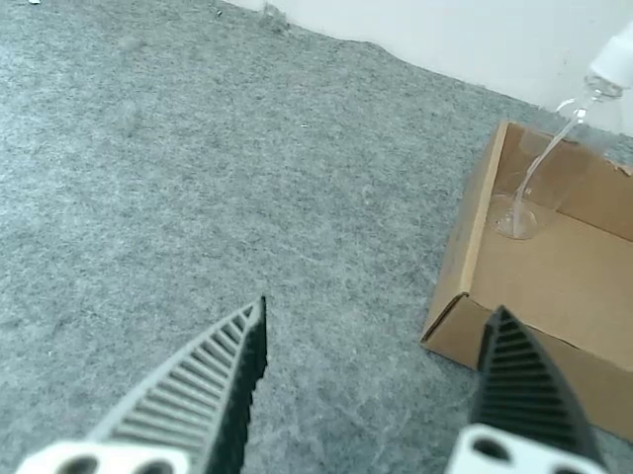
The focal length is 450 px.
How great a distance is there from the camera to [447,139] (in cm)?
42.7

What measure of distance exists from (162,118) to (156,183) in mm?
81

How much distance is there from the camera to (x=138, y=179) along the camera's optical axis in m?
0.326

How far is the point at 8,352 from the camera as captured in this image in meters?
0.228

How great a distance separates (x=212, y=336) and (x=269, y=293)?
0.173m

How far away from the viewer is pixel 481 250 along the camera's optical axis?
1.070 feet

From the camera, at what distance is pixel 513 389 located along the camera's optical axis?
89mm

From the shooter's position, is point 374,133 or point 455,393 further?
point 374,133

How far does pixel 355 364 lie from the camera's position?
252mm

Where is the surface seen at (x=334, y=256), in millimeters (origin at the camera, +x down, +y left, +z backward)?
(10, -13, -304)

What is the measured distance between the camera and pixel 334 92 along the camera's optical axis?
448 mm

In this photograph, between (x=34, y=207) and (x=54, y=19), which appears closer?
(x=34, y=207)

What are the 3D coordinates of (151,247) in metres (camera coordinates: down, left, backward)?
(0.004, 0.106, -0.287)

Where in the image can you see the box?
(475, 268)

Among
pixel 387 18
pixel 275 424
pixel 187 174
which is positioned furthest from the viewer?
pixel 387 18

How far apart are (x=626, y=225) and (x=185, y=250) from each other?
0.337 meters

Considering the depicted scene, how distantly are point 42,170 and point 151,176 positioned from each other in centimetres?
7.4

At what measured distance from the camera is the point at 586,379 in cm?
22.4
